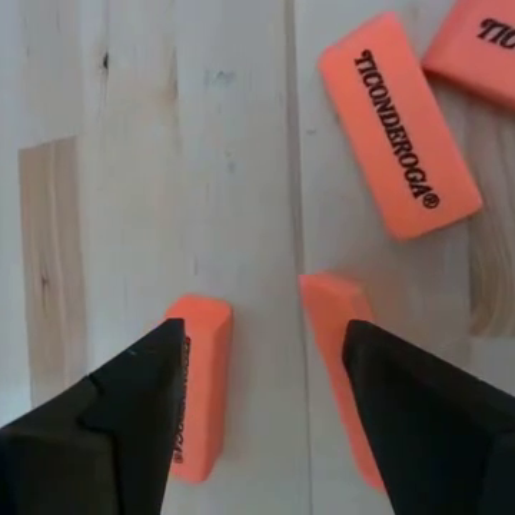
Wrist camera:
Prompt: you need to point at the erasers at 399,122 - up or down in your camera picture?
Response: up

